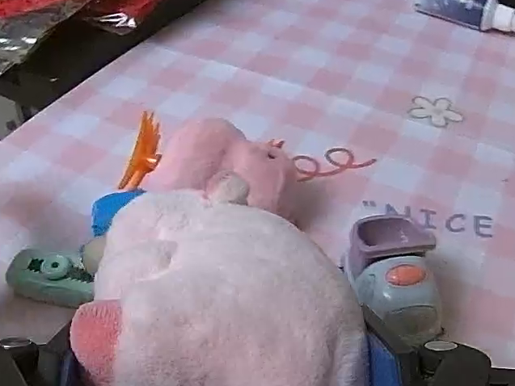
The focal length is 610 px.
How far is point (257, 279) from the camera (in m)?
0.114
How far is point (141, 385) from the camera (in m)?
0.101
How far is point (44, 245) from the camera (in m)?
0.326
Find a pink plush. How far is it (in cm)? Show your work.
Location: (217, 320)
Endpoints: (71, 337), (364, 337)
Size in the image = 364 - 71 = 293 px
Real size ≈ 5.6 cm
Depth = focal length * real size / size in the image = 610 * 5.6 / 293 = 11.7 cm
